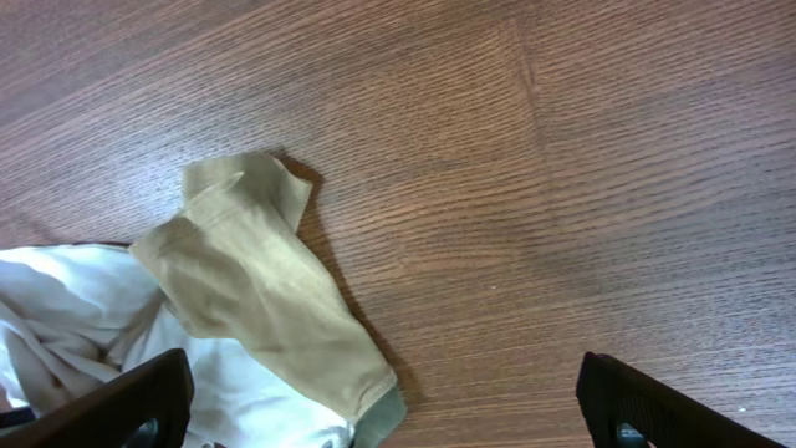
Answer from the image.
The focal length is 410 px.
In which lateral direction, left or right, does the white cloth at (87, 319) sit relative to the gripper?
Compared with the jaws, the white cloth at (87, 319) is off to the left.
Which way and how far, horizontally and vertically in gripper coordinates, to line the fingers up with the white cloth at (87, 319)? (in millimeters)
The sideways and vertical offset from the gripper's axis to the white cloth at (87, 319) is 181 millimeters left and 78 millimeters down.
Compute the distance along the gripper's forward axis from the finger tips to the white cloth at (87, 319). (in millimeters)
The along-axis distance from the fingertips to the white cloth at (87, 319) works out to 117 millimeters.
